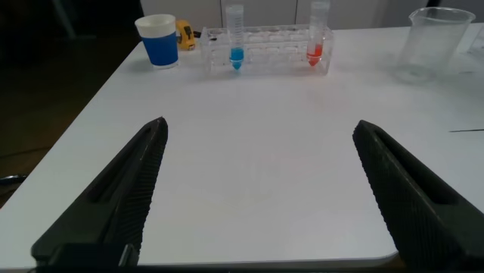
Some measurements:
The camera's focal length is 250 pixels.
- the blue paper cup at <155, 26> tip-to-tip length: 10.8 centimeters.
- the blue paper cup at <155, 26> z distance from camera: 45.1 centimeters.
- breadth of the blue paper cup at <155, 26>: 6.3 centimeters.
